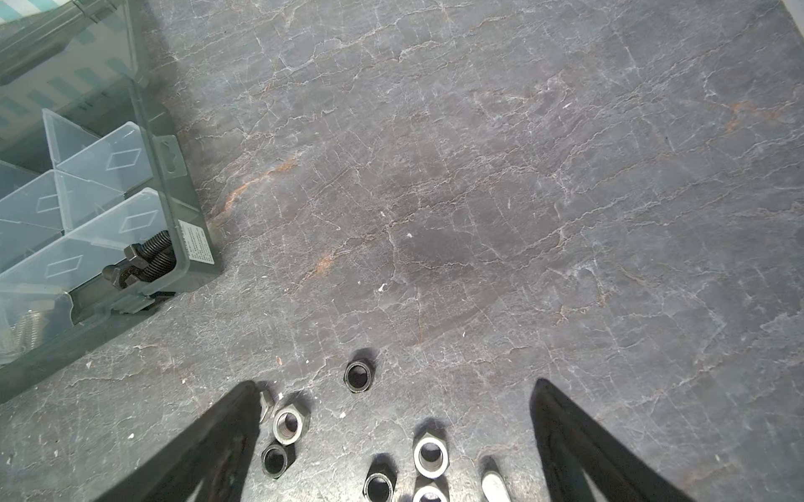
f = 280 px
If y counts upward from the bottom of the image, does max(y of the silver nut at (x=291, y=419), y of the white barcode sticker at (x=199, y=253)) equal the y of the silver nut at (x=291, y=419)?
Answer:
no
Which border of the frame, right or left, lies nearest the white barcode sticker at (x=199, y=253)?
Answer:
left
Suppose the image is a map with north at the bottom. Is the white barcode sticker at (x=199, y=253) north of the silver nut at (x=291, y=419)?
Answer:
no
